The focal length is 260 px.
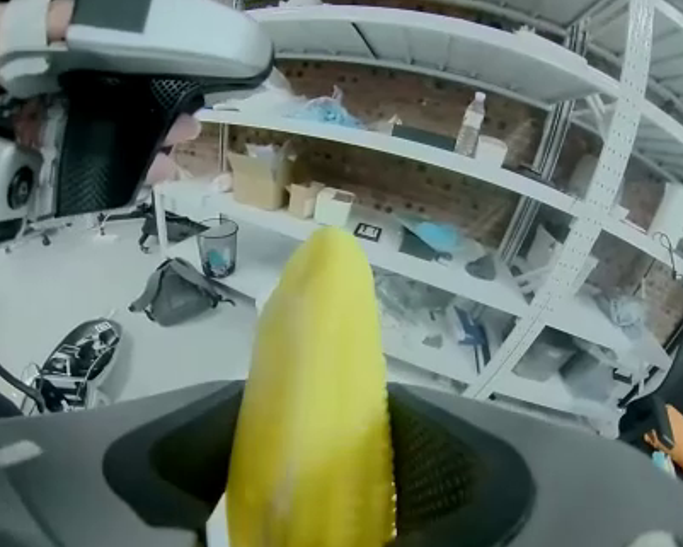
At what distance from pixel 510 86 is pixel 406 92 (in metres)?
0.53

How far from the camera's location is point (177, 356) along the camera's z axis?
1044 mm

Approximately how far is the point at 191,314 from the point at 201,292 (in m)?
0.13

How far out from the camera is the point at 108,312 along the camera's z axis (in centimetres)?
108.8

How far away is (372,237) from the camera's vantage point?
1.07m

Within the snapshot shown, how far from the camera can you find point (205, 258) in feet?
4.12

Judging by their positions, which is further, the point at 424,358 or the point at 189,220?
the point at 189,220

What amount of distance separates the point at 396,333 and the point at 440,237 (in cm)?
50.3

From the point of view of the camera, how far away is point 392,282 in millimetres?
1433

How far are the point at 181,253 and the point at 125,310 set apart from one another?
1.571 ft

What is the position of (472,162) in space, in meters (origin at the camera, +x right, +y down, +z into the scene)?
(0.418, -0.341, 0.729)

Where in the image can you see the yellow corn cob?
[305, 459]

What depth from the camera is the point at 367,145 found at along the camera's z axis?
81.2 centimetres

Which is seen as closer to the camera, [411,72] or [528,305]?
[528,305]

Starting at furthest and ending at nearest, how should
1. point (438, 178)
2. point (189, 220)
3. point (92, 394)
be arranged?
point (189, 220) → point (438, 178) → point (92, 394)

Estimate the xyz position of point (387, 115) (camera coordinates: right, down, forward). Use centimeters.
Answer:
(26.8, -87.1, 127.4)

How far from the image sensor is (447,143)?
753 millimetres

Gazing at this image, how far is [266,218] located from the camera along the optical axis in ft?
3.51
